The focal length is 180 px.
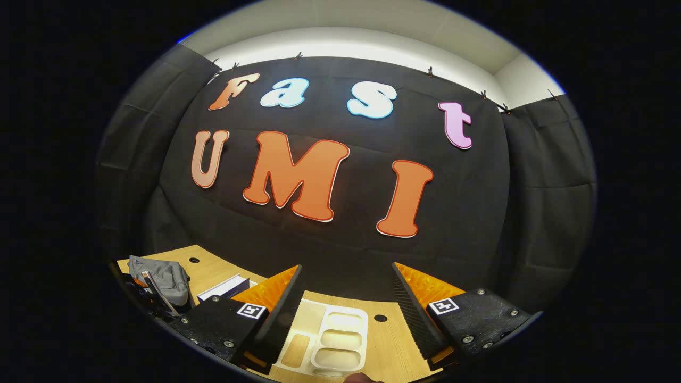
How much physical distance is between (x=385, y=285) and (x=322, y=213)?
43.0cm

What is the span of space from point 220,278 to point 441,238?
0.910 meters

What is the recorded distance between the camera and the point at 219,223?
61.0 centimetres

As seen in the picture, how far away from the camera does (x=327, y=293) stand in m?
0.611

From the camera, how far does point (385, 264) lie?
582 mm

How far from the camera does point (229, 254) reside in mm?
634

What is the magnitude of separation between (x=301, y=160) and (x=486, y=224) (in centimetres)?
82.5

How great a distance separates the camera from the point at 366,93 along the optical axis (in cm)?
55.5

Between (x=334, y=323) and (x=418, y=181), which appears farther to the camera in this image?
(x=418, y=181)

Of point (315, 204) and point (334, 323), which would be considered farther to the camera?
point (315, 204)

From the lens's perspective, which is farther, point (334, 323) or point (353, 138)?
point (353, 138)

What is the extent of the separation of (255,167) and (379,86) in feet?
2.005

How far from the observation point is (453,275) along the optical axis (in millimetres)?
564

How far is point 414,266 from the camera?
1.890 ft

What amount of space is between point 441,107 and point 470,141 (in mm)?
208

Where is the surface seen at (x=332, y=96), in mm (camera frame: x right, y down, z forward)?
(-38, -439, 561)

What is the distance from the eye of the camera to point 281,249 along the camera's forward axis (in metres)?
0.599

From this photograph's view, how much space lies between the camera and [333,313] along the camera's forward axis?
30.6 centimetres

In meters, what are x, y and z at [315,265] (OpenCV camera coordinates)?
(-0.104, 0.304, 0.598)

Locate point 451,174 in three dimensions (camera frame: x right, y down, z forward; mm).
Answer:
(419, -94, 552)

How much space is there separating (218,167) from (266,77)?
54.7cm
